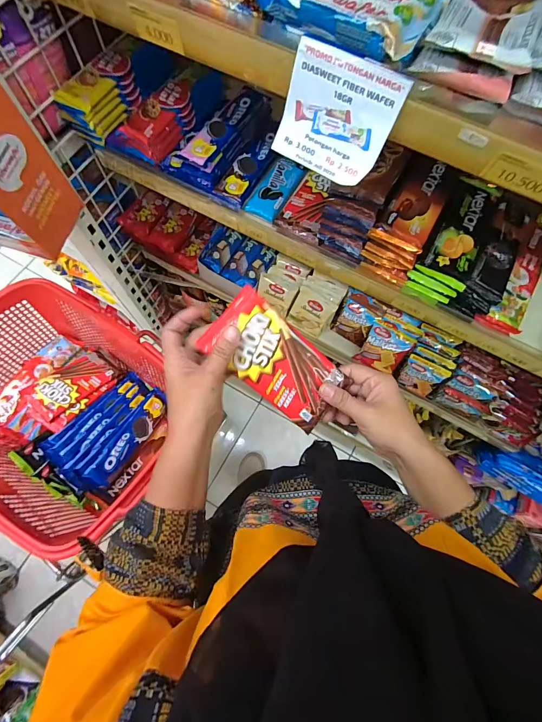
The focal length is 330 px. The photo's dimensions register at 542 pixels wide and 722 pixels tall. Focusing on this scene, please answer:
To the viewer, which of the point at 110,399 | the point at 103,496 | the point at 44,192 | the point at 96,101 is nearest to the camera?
the point at 44,192

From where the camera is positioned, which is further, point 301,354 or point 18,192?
point 18,192

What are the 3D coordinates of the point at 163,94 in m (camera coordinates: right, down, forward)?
(-0.158, -0.394, 0.482)

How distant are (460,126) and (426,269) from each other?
17.9 cm

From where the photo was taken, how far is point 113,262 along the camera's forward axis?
672mm

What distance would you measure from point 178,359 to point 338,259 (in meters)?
0.286

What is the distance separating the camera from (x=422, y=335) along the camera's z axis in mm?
643

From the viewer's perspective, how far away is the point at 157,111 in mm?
472

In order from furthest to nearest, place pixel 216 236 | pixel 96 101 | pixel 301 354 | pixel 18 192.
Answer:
pixel 216 236 → pixel 96 101 → pixel 18 192 → pixel 301 354

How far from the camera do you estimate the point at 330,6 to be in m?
0.254

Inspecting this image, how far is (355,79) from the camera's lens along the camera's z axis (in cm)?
26.2

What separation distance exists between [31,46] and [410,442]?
64.5 centimetres

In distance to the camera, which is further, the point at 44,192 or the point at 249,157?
the point at 249,157

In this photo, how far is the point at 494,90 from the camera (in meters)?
0.245

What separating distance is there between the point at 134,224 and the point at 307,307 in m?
0.404

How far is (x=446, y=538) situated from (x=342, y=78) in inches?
15.12

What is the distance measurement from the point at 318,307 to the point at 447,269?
0.285 m

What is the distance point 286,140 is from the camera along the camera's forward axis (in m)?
0.309

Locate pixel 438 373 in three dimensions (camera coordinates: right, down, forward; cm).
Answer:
(30.9, 2.4, 60.8)

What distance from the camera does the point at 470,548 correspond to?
26.1 cm

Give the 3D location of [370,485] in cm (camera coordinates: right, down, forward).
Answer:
(11.3, 14.2, 37.6)

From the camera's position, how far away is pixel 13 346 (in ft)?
2.008

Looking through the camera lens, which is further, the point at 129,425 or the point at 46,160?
the point at 129,425
